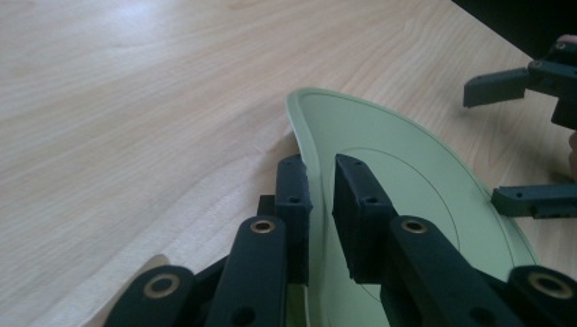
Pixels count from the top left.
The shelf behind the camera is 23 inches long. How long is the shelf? 23 inches
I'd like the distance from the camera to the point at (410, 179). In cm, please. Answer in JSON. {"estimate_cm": 17.8}
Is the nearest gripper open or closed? Slightly open, around the rim
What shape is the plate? The plate is round.
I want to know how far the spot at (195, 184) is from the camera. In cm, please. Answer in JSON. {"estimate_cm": 14.4}
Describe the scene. A pale green plate is tilted above a light wood-grain surface, with its rim between the dark jaws of a gripper. Another set of dark gripper fingers is at the right, near the plate's far edge.
